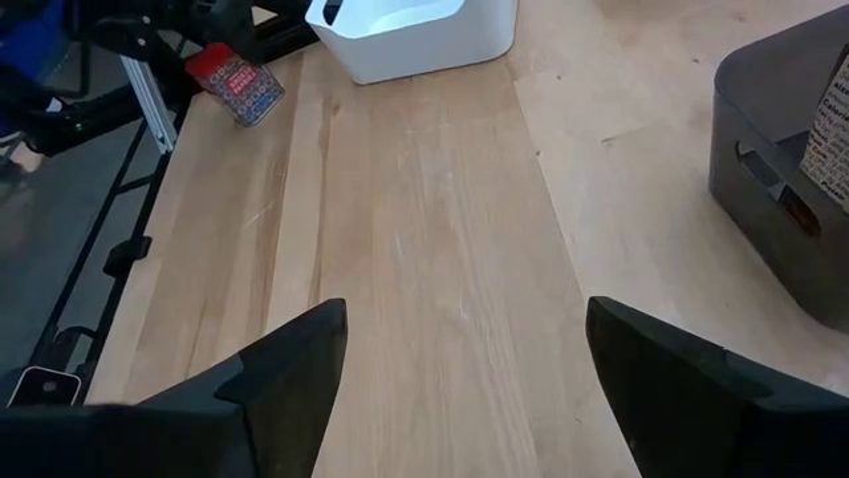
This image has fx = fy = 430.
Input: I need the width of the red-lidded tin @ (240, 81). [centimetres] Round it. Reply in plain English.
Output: The width of the red-lidded tin @ (240, 81) is 5 centimetres.
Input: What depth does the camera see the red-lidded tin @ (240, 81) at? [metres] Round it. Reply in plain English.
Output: The distance between the lens and the red-lidded tin @ (240, 81) is 0.47 metres.
